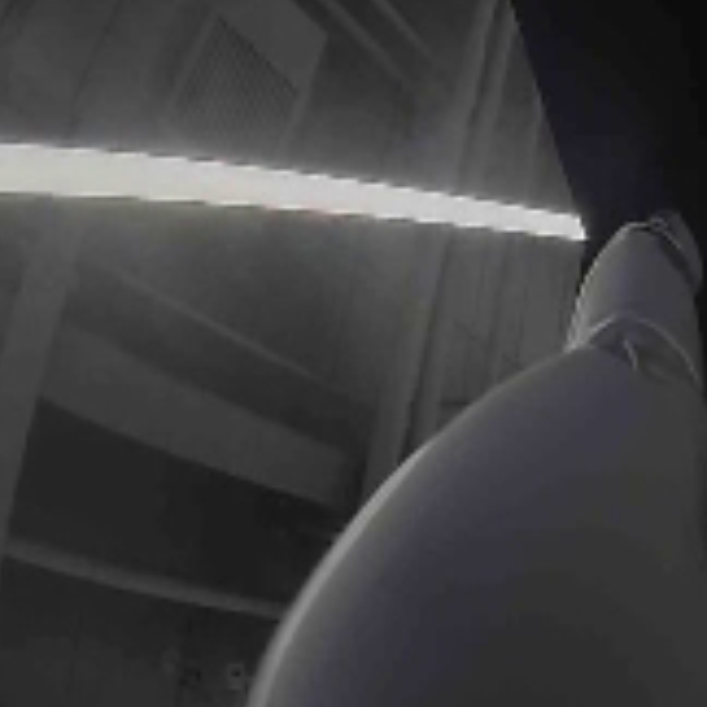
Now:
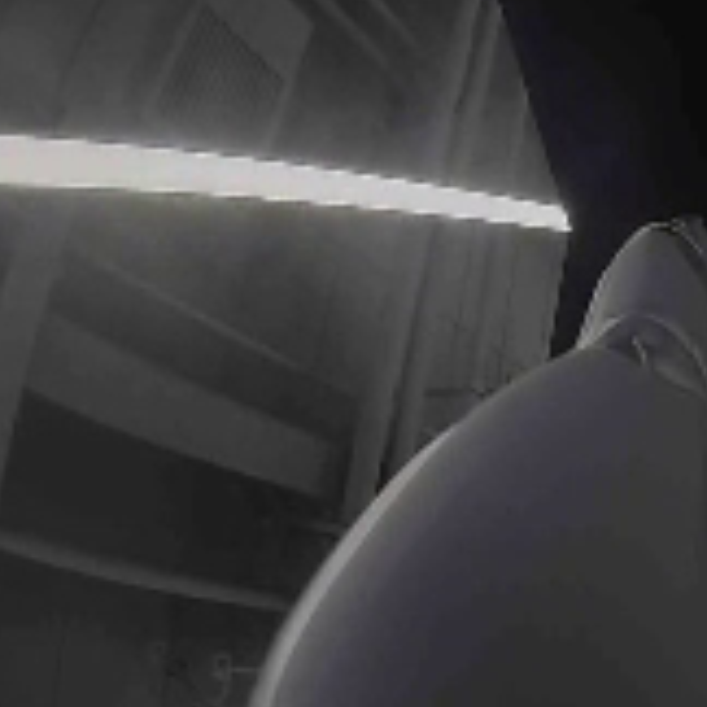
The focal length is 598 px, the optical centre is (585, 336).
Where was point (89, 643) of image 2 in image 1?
[101, 653]
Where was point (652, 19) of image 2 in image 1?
[667, 25]
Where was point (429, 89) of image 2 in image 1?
[442, 99]
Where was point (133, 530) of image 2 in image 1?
[146, 539]
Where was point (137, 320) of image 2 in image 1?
[151, 330]
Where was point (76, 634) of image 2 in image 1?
[88, 644]
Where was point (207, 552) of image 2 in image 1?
[220, 562]
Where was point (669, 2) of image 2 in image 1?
[685, 7]
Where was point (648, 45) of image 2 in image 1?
[663, 52]
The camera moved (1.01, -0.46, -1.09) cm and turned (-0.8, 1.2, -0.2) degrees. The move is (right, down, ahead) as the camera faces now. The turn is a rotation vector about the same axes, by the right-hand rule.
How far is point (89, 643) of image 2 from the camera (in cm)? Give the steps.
Same point in image 1: (101, 653)
Lens distortion: too large to triangulate
Depth by eye ≈ 182.7 cm
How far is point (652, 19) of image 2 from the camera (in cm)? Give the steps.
Same point in image 1: (667, 25)
Lens distortion: too large to triangulate
Depth by eye ≈ 135.3 cm
